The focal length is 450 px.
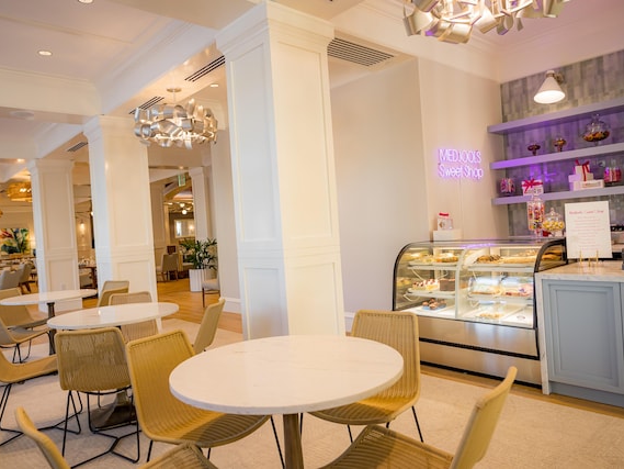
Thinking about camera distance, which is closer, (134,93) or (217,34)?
(217,34)

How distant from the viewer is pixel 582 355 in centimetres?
332

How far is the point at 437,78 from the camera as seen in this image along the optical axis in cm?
523

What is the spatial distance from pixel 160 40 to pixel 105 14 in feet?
2.07

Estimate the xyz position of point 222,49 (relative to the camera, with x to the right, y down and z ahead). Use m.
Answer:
(-0.77, -1.57, 3.81)

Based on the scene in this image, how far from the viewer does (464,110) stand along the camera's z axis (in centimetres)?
560

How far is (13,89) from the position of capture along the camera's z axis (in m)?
5.58

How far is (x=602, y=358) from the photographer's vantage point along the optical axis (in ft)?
10.6

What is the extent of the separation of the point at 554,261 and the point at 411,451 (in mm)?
2635

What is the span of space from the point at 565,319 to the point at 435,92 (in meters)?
2.93

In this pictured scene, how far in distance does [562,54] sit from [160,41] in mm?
4771

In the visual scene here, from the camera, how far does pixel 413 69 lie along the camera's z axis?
501cm

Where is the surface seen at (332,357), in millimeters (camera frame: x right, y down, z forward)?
(92, 552, 2034)

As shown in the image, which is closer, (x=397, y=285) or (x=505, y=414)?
(x=505, y=414)

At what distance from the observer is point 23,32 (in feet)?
14.5

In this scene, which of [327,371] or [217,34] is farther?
[217,34]

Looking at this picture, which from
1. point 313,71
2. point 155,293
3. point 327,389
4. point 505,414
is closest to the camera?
point 327,389

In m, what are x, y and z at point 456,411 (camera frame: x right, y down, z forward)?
(1.04, 1.27, 3.29)

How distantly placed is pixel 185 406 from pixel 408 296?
9.03 ft

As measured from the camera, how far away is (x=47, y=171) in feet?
30.1

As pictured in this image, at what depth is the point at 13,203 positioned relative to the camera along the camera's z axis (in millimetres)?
17659

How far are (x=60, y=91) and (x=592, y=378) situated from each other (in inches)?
263

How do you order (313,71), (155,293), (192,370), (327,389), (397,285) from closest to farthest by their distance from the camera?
(327,389)
(192,370)
(313,71)
(397,285)
(155,293)
